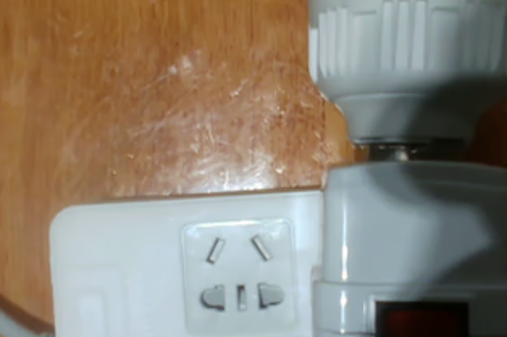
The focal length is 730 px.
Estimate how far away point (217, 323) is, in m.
0.219
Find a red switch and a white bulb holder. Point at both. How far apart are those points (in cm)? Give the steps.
Red switch: at (415, 336), depth ~ 14.9 cm
White bulb holder: at (415, 286), depth ~ 15.0 cm
Offset in the image plane ~ 1.0 cm
Depth offset = 15.0 - 14.9 = 0.1 cm
Total distance = sqrt(offset in the image plane**2 + depth offset**2) = sqrt(1.0**2 + 0.1**2) = 1.0 cm
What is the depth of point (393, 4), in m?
0.148
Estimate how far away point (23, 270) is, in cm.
25.2
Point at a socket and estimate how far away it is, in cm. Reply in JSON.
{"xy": [241, 273], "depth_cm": 21.8}
